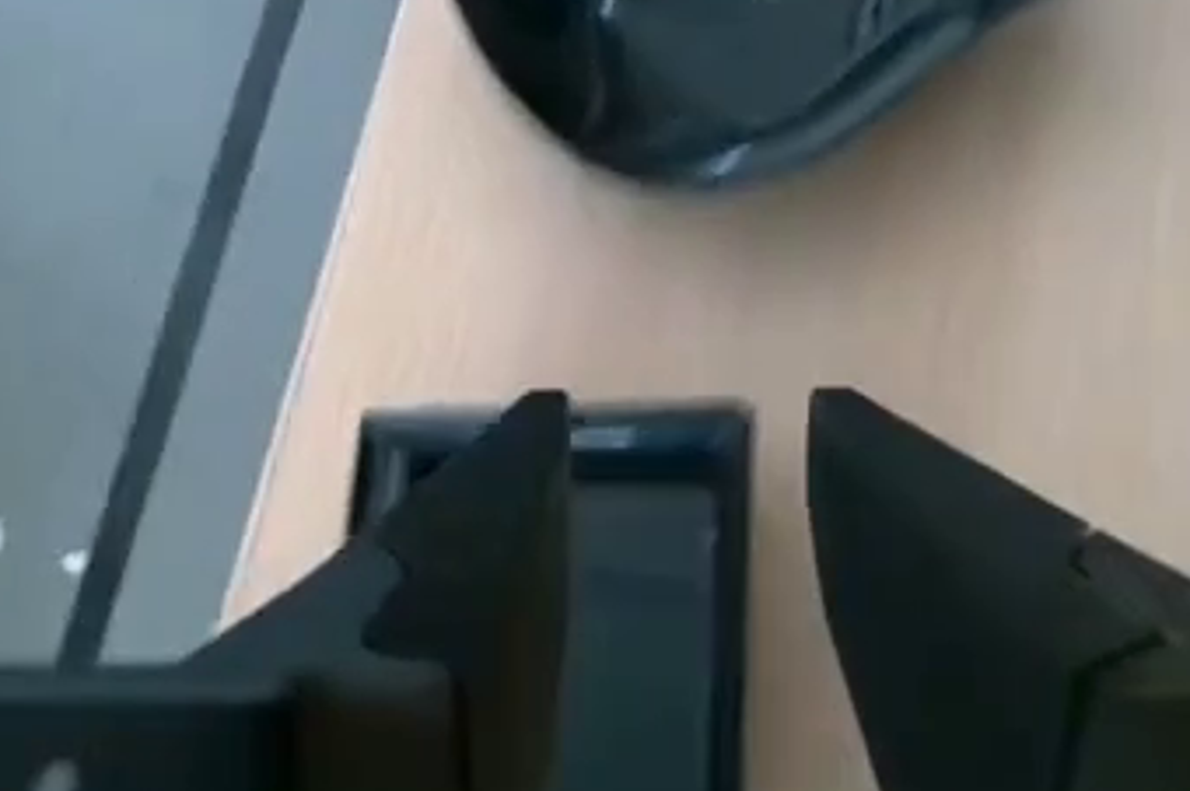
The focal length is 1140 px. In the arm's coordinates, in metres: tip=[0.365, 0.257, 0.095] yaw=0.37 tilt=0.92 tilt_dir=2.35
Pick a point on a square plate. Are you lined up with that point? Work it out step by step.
Square plate: at (638, 631)
Going straight down, the gripper lands at: (864, 556)
Offset right in the image ≈ -0.030 m
Offset up in the image ≈ -0.009 m
Image right, in the arm's axes = (cos(yaw), sin(yaw)) = (cos(0.37), sin(0.37)) = (0.932, 0.362)
Image up, in the arm's axes = (-sin(yaw), cos(yaw)) = (-0.362, 0.932)
Move = offset right × image right + offset up × image up = -0.030 × (0.932, 0.362) + (-0.009) × (-0.362, 0.932) = (-0.025, -0.019) m
Target = tip + move = (0.365, 0.257) + (-0.025, -0.019) = (0.340, 0.238) m
Distance to move = √((-0.025)² + (-0.019)²) = 0.031 m
Lined up (within 0.02 m)? 0.031 ≥ 0.02, so no
